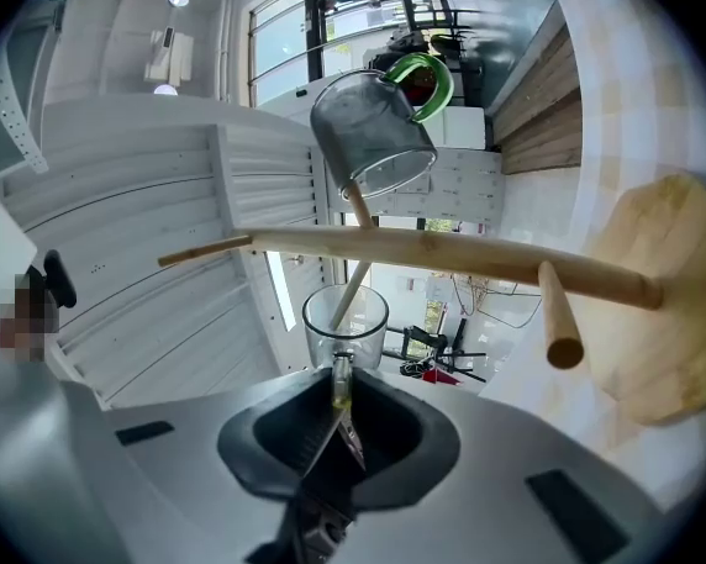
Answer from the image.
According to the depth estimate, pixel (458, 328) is 323 cm from the camera.
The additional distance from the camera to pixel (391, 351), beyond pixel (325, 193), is 152 cm.
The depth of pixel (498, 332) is 183 cm.
